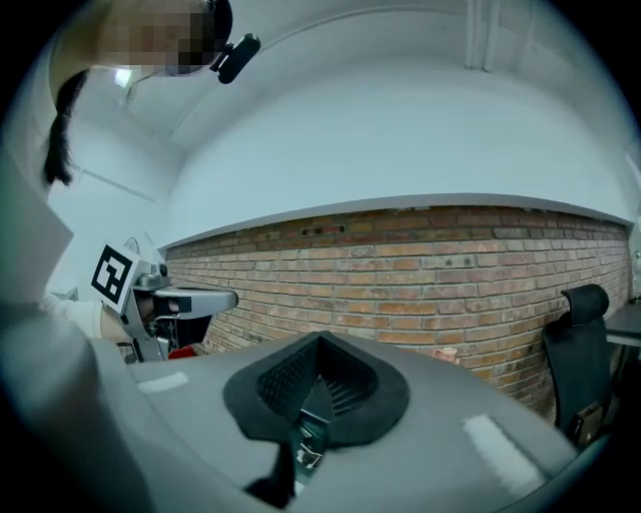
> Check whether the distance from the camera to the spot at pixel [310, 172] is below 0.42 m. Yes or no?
No.
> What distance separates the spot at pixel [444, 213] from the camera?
0.549 m.
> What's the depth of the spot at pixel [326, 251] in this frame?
0.721 m.
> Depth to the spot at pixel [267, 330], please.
0.760 m.
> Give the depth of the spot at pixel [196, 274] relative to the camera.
1.147 m.
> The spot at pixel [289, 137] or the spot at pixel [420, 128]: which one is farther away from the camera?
The spot at pixel [289, 137].
